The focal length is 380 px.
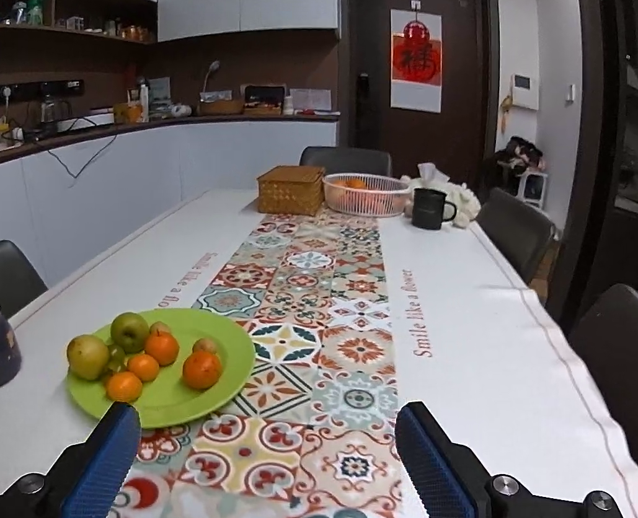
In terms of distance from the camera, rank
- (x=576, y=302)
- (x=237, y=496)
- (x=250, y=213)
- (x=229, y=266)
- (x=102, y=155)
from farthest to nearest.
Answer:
(x=576, y=302) → (x=102, y=155) → (x=250, y=213) → (x=229, y=266) → (x=237, y=496)

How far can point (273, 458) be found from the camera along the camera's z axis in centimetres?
30.5

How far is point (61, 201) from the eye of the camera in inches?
45.17

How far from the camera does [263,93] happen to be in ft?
7.003

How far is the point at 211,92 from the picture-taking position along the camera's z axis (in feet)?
7.225

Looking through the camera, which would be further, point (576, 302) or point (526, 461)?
point (576, 302)

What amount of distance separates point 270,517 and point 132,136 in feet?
5.670

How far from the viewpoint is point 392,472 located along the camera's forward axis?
298 mm

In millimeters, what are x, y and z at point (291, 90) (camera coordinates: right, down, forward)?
(-138, -1023, 2152)

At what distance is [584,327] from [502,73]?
2.075 m

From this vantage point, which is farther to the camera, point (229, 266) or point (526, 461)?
point (229, 266)

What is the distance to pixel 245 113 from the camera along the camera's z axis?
2061 millimetres

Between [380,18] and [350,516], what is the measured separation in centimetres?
259.5

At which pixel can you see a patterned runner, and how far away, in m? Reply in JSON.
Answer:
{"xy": [312, 307], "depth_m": 0.570}

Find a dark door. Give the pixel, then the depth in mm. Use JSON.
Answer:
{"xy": [418, 59], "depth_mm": 2187}

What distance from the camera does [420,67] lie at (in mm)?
2208

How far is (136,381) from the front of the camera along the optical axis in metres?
0.344

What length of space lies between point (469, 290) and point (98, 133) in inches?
56.46

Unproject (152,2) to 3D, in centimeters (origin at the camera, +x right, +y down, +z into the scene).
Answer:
(-89.0, -153.7, 170.5)
